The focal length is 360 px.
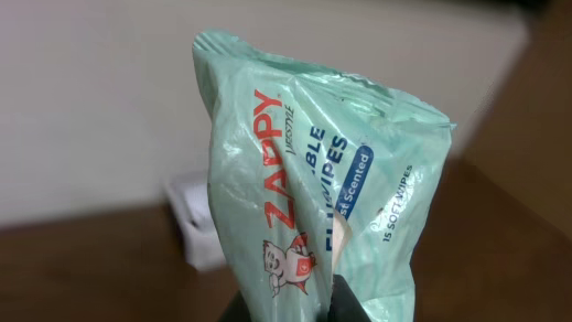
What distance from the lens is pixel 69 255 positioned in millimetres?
502

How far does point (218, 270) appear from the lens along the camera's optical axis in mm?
539

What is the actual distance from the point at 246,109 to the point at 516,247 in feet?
2.799

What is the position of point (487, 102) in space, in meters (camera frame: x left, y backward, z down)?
(-0.508, -0.902, -0.148)

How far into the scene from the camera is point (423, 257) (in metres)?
0.660

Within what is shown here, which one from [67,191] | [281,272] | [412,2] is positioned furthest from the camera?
[412,2]

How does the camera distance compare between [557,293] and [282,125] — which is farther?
[557,293]

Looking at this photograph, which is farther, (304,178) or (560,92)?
(560,92)

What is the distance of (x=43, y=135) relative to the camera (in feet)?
1.515

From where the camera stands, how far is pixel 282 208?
0.261ft

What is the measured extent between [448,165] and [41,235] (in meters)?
0.919

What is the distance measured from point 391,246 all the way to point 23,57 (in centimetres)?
47.2

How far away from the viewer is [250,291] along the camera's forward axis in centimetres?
7.7

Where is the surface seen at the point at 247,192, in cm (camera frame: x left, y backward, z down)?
(0.9, -8.0, 0.7)

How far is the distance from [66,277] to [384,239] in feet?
1.706

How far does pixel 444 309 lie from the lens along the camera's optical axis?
0.574 metres

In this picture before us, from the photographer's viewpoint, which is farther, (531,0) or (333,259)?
(531,0)

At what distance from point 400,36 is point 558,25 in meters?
0.409

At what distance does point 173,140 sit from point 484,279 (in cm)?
60.2

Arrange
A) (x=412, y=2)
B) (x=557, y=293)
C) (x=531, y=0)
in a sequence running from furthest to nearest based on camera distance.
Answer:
(x=531, y=0) > (x=557, y=293) > (x=412, y=2)

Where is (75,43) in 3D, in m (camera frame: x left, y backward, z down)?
(0.248, -0.420, -0.138)

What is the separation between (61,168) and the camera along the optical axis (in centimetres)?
49.9

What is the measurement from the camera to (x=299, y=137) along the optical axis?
8.4 cm
